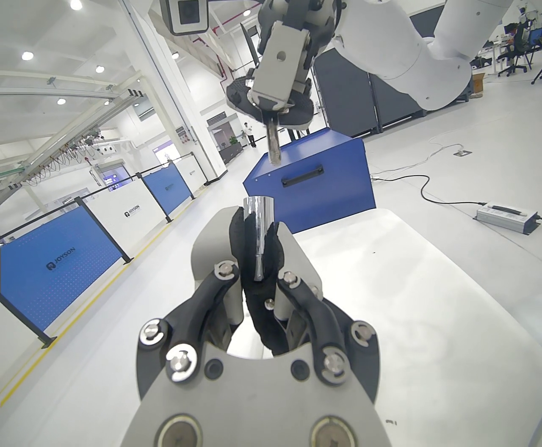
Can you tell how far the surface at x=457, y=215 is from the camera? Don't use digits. One hundred twenty-six centimetres.
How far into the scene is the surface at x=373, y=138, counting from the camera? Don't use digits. Three hundred sixty centimetres.
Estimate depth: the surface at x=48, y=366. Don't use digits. One hundred sixty-three centimetres.
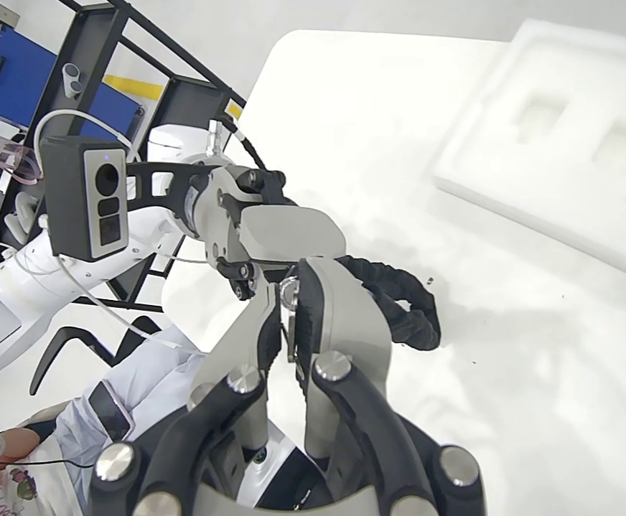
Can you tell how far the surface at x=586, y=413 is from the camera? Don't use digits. Thirty-two centimetres.
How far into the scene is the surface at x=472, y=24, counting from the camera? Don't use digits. One hundred fourteen centimetres.
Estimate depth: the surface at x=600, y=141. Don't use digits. Thirty-four centimetres.
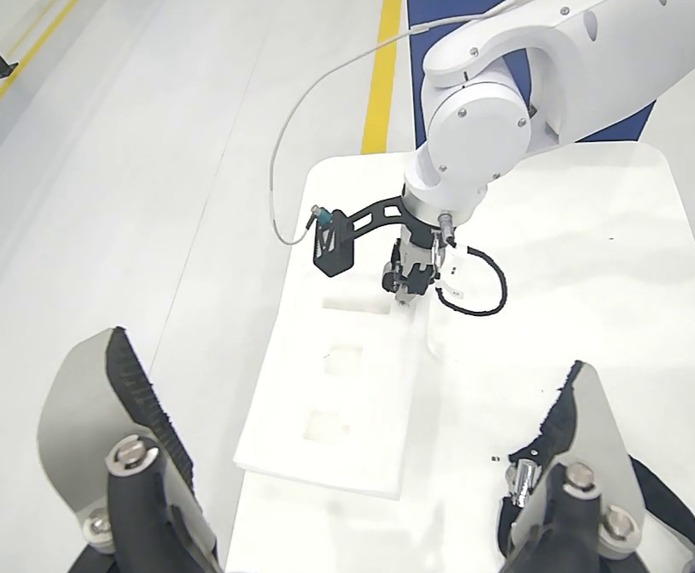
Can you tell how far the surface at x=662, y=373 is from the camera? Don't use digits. Forty-seven centimetres.
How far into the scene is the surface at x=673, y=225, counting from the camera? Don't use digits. Fifty-eight centimetres.
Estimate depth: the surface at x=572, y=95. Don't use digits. Thirty-two centimetres.
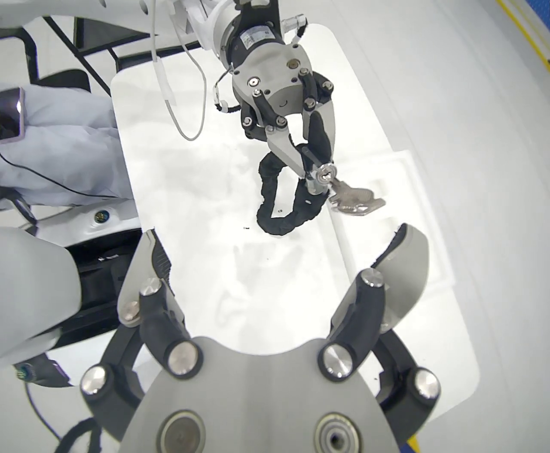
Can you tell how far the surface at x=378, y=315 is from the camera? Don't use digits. Seven centimetres.
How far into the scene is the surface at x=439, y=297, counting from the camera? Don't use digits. Forty-three centimetres.
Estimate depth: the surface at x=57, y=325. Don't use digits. Thirty-three centimetres.
